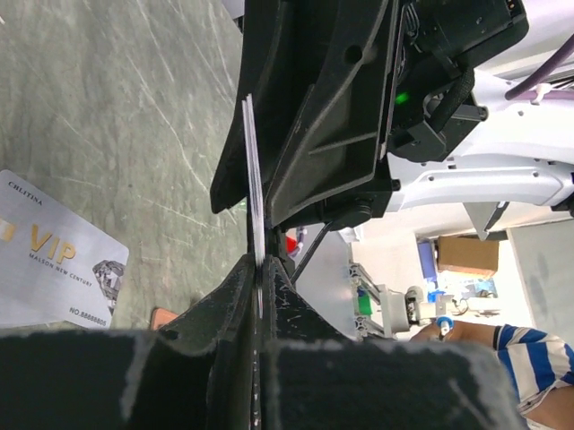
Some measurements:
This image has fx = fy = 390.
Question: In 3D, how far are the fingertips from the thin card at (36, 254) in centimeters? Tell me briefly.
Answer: Looks like 11.3 cm.

